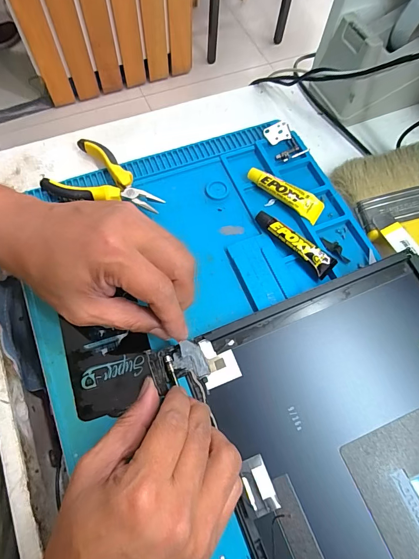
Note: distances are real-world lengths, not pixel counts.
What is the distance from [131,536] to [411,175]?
0.376m

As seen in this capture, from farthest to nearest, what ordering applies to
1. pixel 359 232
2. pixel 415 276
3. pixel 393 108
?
pixel 393 108
pixel 359 232
pixel 415 276

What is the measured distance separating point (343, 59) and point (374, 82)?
41 mm

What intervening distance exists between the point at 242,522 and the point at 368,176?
330 mm

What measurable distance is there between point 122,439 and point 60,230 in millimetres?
141

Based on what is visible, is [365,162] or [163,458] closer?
[163,458]

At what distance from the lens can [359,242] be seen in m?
0.344

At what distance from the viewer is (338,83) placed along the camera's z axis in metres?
0.370

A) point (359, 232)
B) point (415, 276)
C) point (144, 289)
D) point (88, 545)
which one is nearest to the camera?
point (88, 545)

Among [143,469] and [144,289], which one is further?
[144,289]

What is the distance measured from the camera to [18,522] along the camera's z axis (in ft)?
0.847

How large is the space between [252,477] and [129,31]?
5.137 feet

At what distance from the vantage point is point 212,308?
0.313 metres

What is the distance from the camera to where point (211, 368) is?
28.5 centimetres

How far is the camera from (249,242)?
1.089ft

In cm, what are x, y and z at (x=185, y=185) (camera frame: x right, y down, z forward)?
(-2.5, -9.8, 35.8)

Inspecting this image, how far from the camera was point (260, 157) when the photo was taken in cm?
37.8

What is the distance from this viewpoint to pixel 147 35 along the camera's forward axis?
4.336 ft

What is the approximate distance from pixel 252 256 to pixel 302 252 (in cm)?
4.6

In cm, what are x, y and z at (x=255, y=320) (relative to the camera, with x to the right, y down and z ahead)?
(3.9, 3.6, 29.6)

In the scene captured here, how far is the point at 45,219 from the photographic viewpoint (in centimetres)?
23.1

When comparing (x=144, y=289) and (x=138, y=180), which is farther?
(x=138, y=180)

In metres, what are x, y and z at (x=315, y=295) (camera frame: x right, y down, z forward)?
(0.094, 0.014, 0.302)
